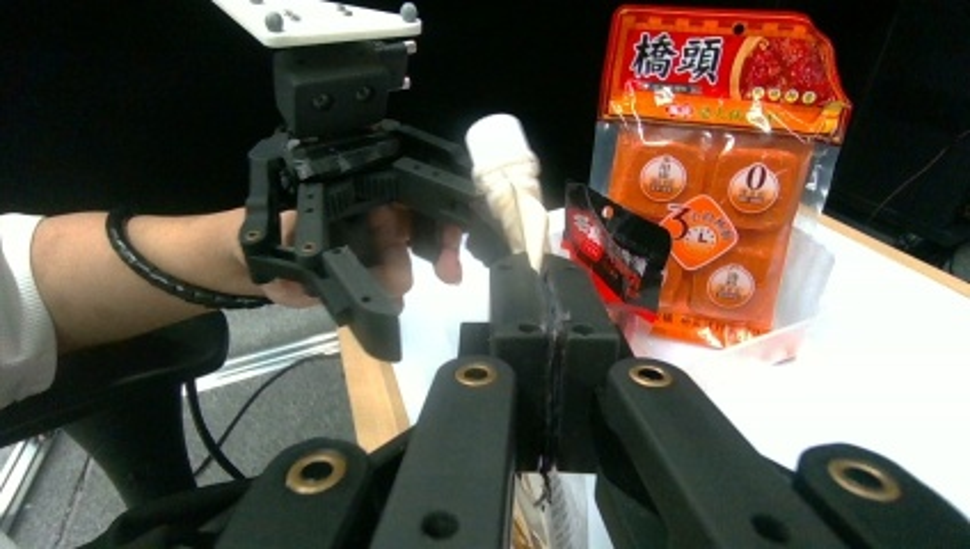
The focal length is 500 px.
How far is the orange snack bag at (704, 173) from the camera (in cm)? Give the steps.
Physical size ~ 17.5 cm
Opposite edges: (595, 160), (824, 188)
Apparent size = sqrt((824 - 595)**2 + (188 - 160)**2) = 231 px
Distance = focal length * physical size / apparent size = 500 * 17.5 / 231 = 37.9 cm
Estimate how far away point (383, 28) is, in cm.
21.4
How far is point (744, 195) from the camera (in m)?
0.385
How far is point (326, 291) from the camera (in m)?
0.174
